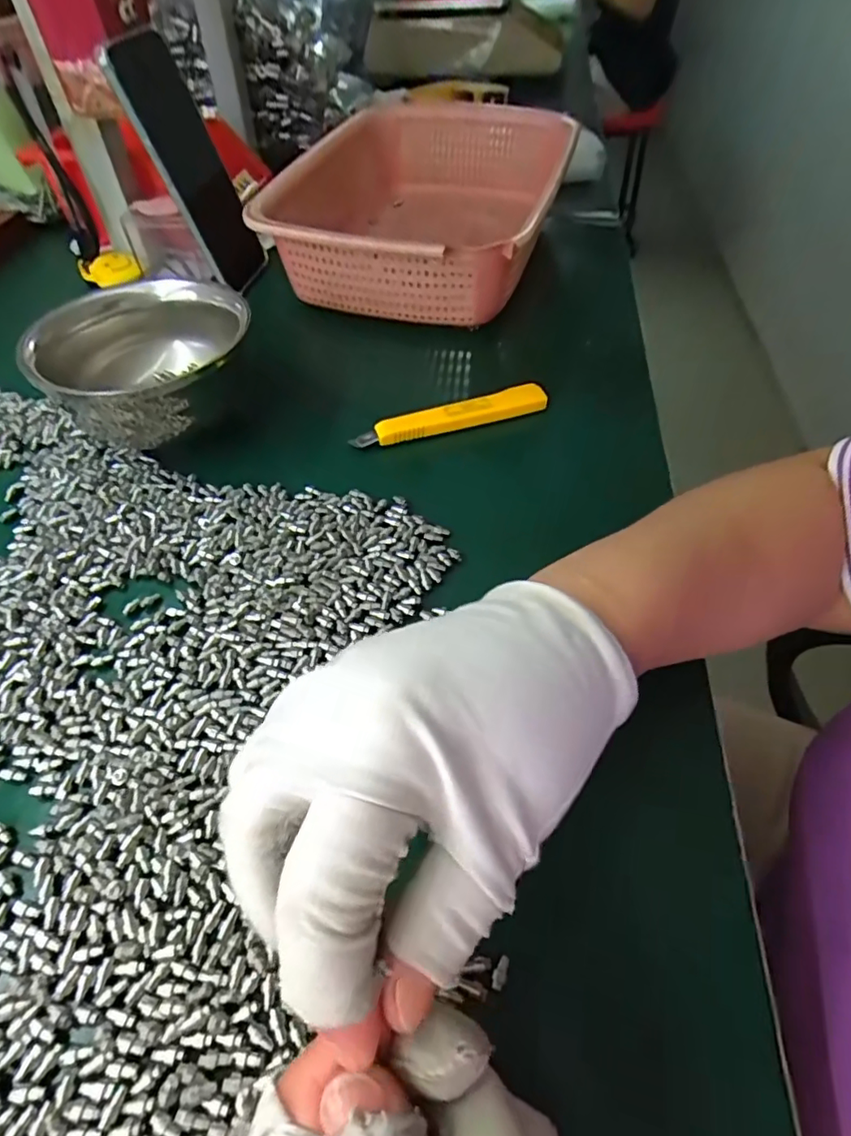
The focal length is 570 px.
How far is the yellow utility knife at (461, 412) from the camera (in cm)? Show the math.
Opposite edges: (350, 444), (546, 394)
Actual size parallel to the image plane ≈ 13.0 cm
Size in pixels = √((546 - 350)² + (444 - 394)²) = 202 px
Distance from the camera = focal length · actual size / size in pixels = 570 · 13.0 / 202 = 36.7 cm
